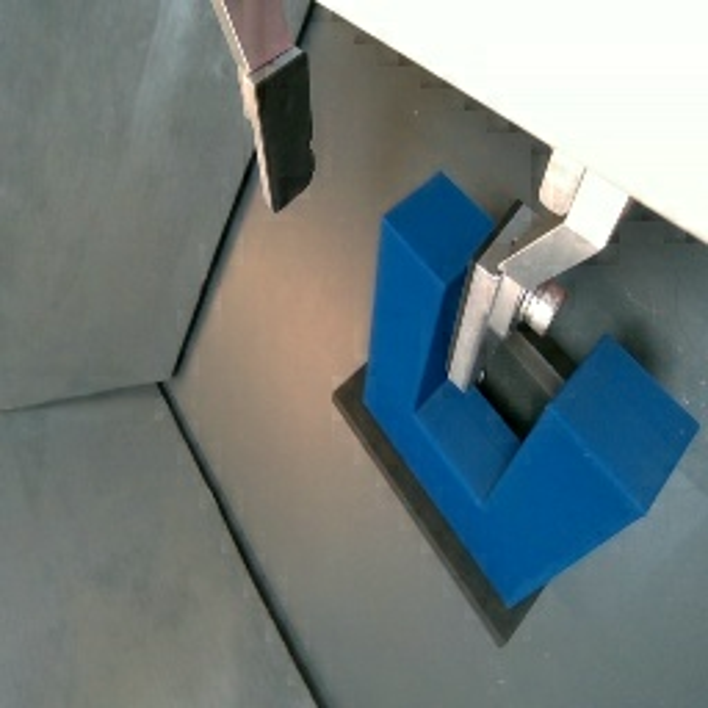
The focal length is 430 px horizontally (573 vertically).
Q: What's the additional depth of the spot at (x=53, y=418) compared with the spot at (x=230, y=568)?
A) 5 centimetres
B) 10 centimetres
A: A
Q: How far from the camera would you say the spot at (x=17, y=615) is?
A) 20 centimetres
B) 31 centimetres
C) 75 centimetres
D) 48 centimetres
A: B
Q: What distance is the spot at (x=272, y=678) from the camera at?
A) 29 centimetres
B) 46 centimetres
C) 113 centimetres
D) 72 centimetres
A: A
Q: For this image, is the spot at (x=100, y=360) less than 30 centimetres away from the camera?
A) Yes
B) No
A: B
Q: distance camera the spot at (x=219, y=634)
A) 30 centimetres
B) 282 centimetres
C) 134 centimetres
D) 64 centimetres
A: A
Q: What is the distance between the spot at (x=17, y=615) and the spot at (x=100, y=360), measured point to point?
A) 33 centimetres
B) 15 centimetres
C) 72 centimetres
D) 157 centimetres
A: B
